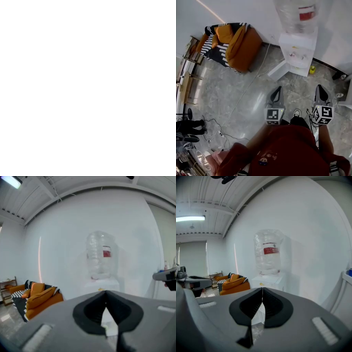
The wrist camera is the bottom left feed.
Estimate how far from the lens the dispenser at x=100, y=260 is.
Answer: The camera is 52.2 centimeters from the dispenser at x=100, y=260.
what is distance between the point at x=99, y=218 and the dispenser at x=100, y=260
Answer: Roughly 76.1 centimeters in a straight line.
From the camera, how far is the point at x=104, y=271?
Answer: It's 55.4 centimeters away.
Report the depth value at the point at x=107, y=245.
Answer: 55.1 centimeters or so.
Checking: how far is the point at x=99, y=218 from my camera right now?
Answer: The camera is 78.7 centimeters from the point at x=99, y=218.
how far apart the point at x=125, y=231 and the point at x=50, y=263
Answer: 140.3 centimeters
